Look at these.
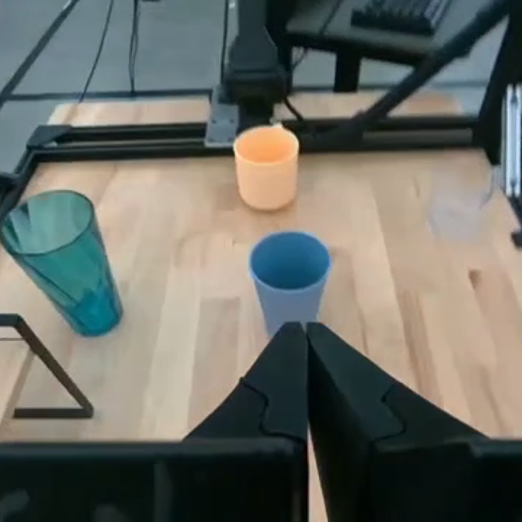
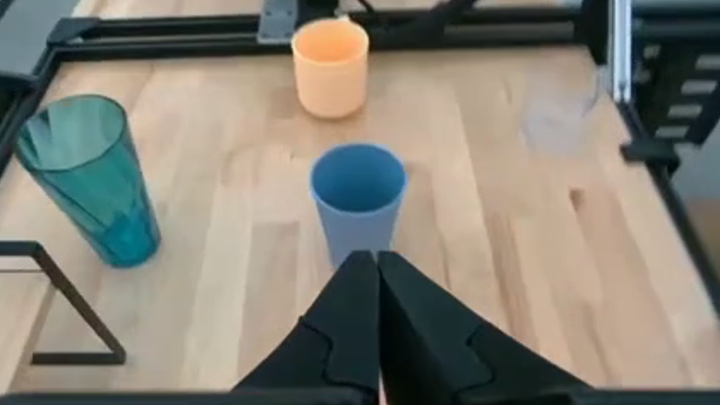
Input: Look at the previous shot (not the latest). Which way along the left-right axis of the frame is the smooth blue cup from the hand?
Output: left
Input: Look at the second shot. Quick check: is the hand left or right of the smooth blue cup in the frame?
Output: right
